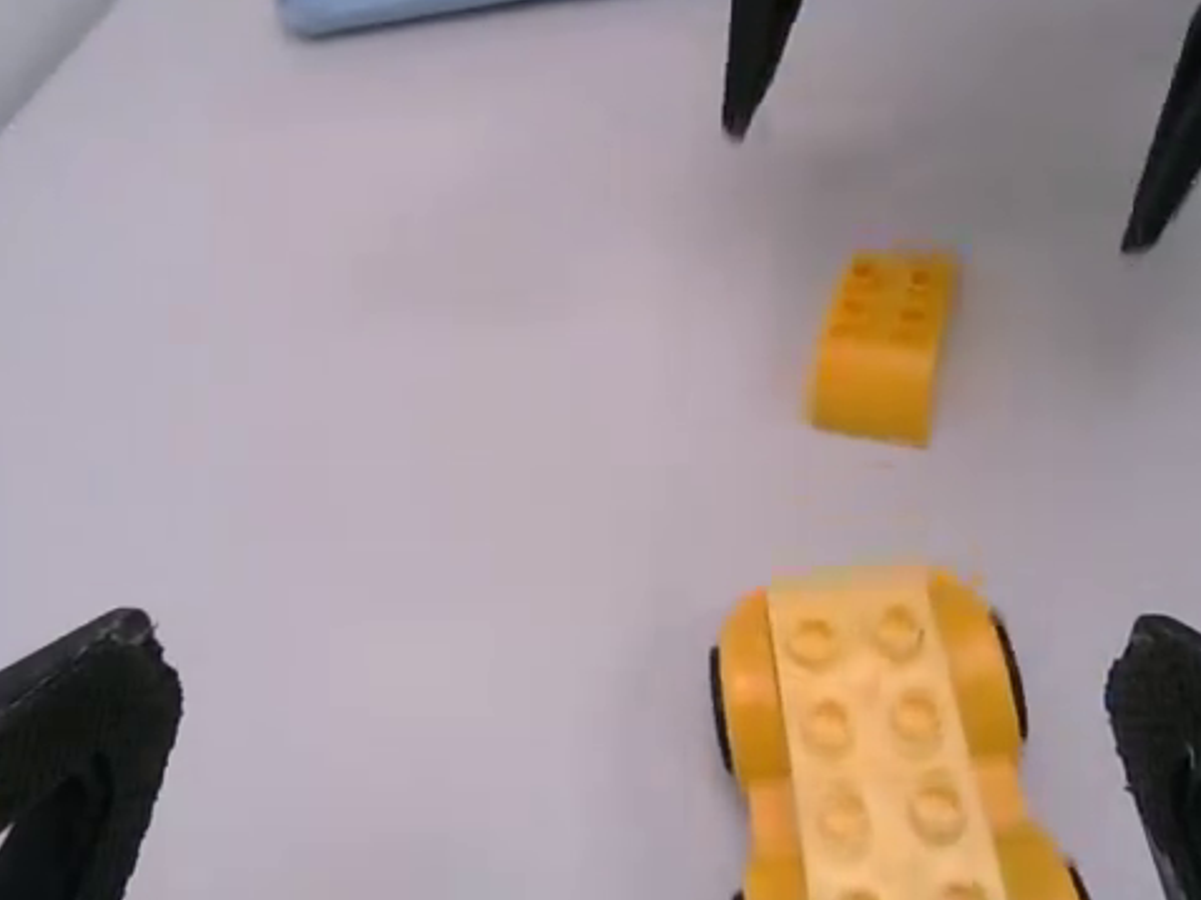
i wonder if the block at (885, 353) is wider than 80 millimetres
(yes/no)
No
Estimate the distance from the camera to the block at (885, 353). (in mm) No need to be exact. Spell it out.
Two hundred sixty millimetres
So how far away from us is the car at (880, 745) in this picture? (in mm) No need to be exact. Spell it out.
One hundred seventy-six millimetres
